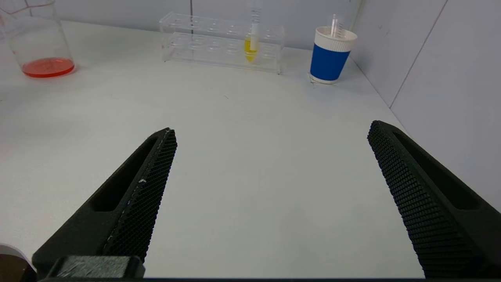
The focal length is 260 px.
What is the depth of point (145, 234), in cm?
9.0
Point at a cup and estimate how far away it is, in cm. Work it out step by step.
Pixel: (333, 47)
Edges: (329, 83), (336, 37)
Apparent size = √((336 - 329)² + (83 - 37)²) = 47 px
Real size ≈ 8.9 cm
Depth = focal length × real size / apparent size = 260 × 8.9 / 47 = 49.2 cm
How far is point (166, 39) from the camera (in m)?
0.500
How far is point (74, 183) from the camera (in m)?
0.255
